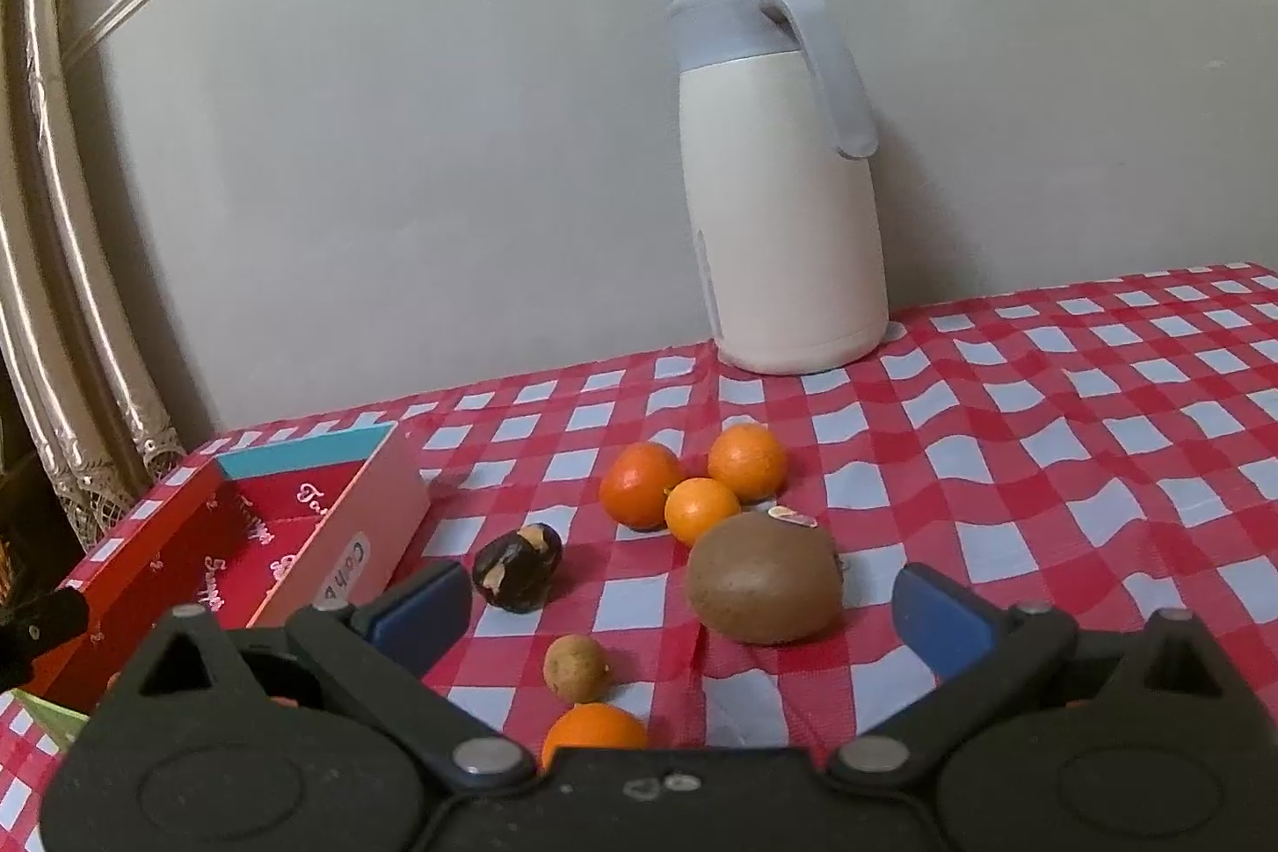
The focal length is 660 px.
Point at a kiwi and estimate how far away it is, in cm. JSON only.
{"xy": [764, 577], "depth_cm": 22.0}
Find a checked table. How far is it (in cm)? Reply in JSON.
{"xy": [1139, 432], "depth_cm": 28.6}
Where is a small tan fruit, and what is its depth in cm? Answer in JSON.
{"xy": [576, 667], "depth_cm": 21.1}
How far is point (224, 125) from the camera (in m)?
0.507
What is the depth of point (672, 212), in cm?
53.1
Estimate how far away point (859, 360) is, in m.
0.439
